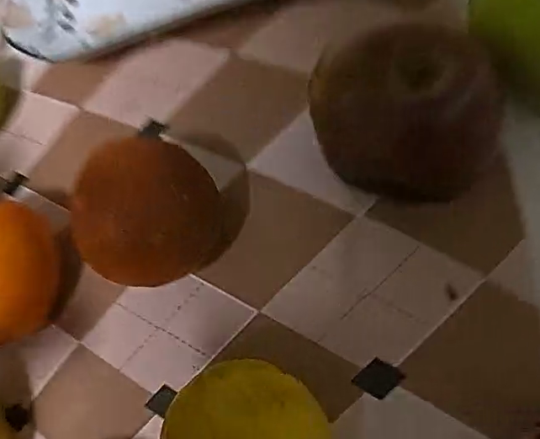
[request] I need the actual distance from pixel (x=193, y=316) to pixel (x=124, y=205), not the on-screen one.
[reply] 5.8 centimeters
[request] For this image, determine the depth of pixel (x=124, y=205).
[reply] 17.1 centimeters
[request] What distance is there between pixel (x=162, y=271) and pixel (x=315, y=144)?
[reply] 8.0 centimeters
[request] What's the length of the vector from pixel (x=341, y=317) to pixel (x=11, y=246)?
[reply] 13.5 centimeters
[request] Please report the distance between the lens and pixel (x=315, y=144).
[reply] 21.1 centimeters
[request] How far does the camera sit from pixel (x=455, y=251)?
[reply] 18.2 centimeters
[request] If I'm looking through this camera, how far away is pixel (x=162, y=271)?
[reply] 18.1 centimeters
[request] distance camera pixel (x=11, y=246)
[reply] 19.5 centimeters
